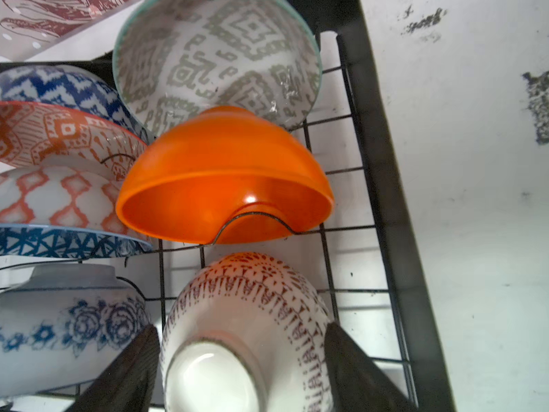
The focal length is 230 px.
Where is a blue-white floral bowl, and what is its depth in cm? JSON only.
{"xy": [43, 336], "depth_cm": 11.2}
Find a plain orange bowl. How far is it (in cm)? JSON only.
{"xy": [226, 166], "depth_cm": 8.2}
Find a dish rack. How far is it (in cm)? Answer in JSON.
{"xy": [356, 256], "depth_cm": 16.5}
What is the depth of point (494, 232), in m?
0.144
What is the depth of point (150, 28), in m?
0.120
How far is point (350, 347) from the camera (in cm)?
7.2
